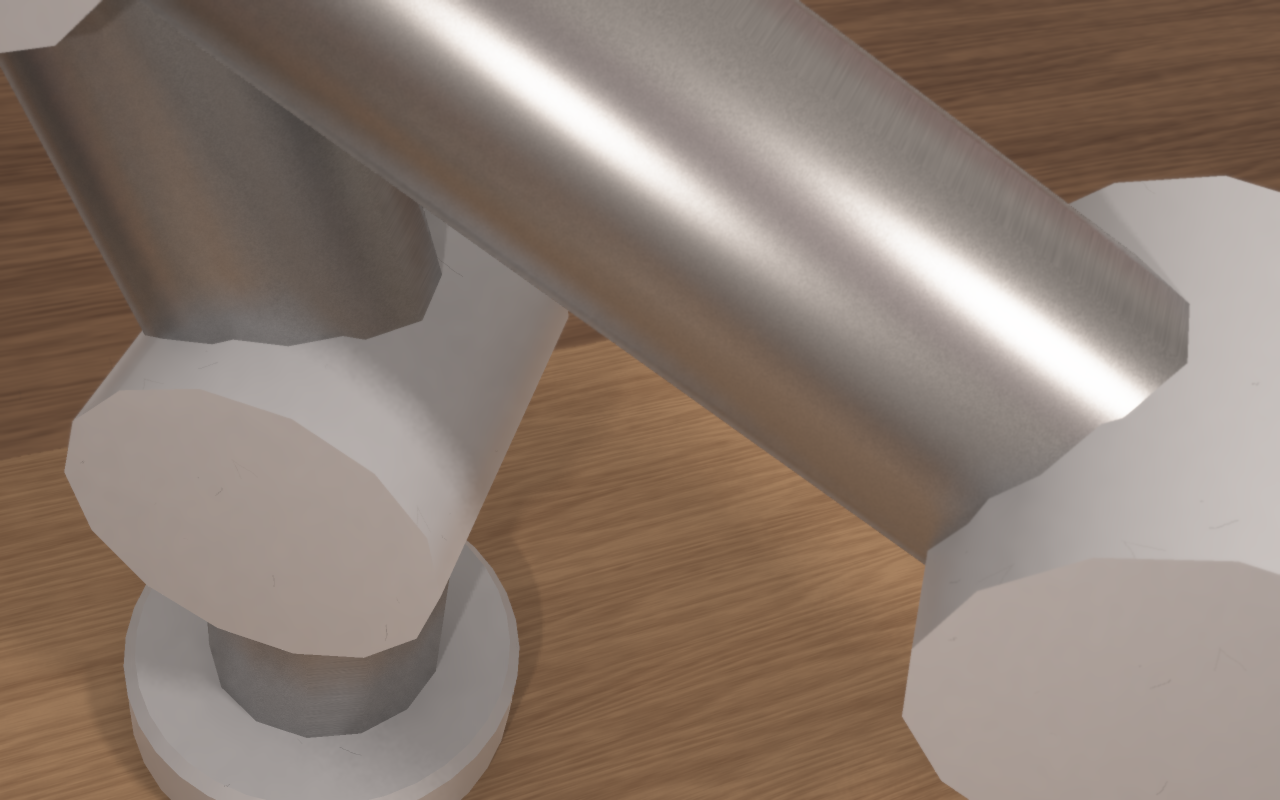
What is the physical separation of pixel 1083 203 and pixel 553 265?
5.23 inches

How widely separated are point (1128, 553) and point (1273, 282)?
0.280ft

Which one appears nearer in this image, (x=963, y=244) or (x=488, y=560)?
(x=963, y=244)

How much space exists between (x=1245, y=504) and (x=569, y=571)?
0.378m

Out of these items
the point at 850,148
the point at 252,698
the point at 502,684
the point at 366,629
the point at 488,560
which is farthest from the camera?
the point at 488,560

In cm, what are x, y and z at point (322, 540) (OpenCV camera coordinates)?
(-8.4, 3.7, 38.0)

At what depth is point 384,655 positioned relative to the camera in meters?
0.471

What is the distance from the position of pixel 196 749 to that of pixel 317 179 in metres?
0.234

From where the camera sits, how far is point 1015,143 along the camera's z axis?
87.83 inches

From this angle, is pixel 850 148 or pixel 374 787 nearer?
pixel 850 148

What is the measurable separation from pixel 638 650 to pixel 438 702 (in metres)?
0.101

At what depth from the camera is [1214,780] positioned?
29.3cm

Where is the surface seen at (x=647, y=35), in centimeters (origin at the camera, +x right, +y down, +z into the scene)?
(0.1, -6.9, 27.1)

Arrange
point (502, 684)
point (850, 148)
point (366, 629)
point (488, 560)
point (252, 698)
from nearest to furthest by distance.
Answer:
point (850, 148), point (366, 629), point (252, 698), point (502, 684), point (488, 560)

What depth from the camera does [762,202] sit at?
27.4 centimetres

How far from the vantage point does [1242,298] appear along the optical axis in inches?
11.78

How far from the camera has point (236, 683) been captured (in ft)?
1.611

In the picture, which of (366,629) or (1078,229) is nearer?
(1078,229)

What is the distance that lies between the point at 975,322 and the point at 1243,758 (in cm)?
10.3

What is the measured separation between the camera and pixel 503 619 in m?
0.543

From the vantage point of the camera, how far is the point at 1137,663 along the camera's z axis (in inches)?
10.81

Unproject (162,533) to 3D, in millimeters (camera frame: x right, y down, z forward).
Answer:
(-132, 37, 398)

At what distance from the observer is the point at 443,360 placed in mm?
385
